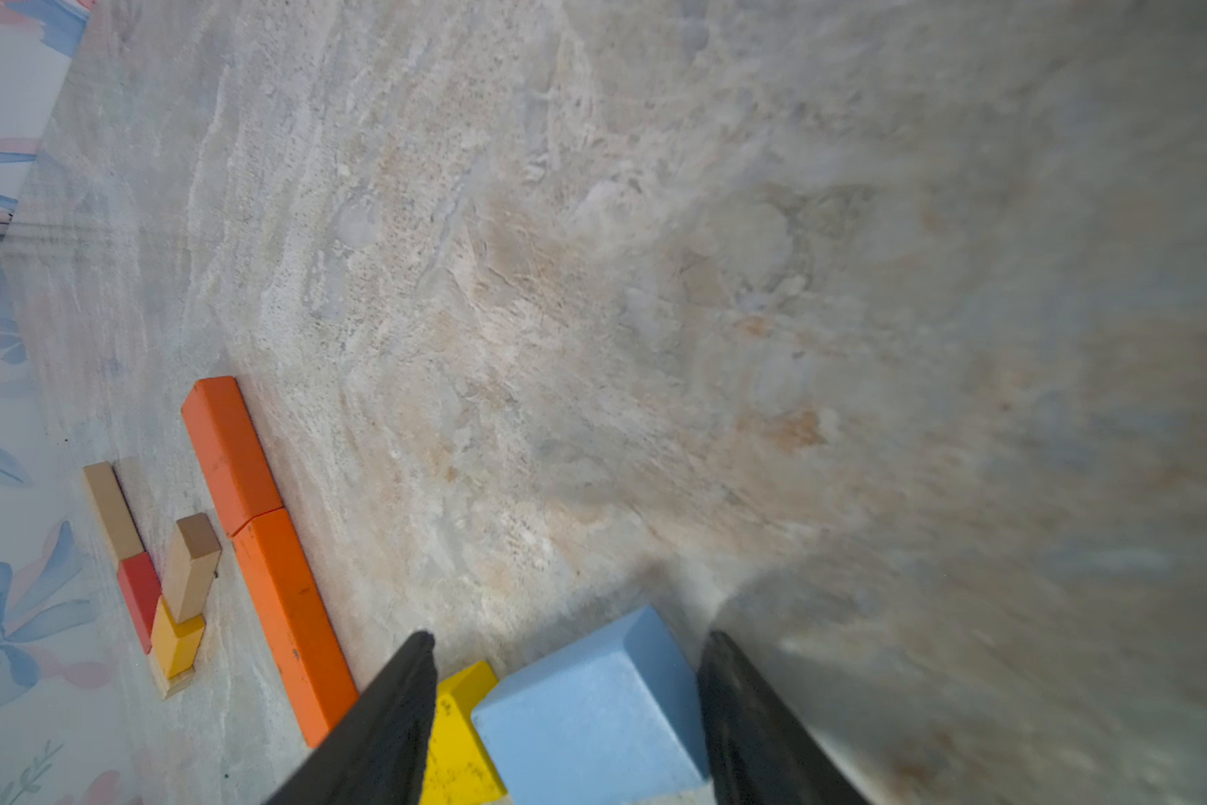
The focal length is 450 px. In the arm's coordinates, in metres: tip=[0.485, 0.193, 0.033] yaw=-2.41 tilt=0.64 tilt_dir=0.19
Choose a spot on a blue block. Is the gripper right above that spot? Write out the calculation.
Blue block: at (584, 715)
Where the gripper would land: (578, 655)
Gap right in the picture ≈ 0.002 m
Gap up in the picture ≈ -0.013 m
Picture right, in the arm's axes = (cos(yaw), sin(yaw)) = (cos(-2.41), sin(-2.41)) = (-0.744, -0.668)
Picture up, in the arm's axes = (-sin(yaw), cos(yaw)) = (0.668, -0.744)
Move = gap right × picture right + gap up × picture up = 0.002 × (-0.744, -0.668) + (-0.013) × (0.668, -0.744) = (-0.010, 0.008) m
Target = tip + move = (0.485, 0.193) + (-0.010, 0.008) = (0.475, 0.201) m
Distance to move = √((-0.010)² + 0.008²) = 0.013 m
Lined up (within 0.02 m)? 0.013 < 0.02, so yes
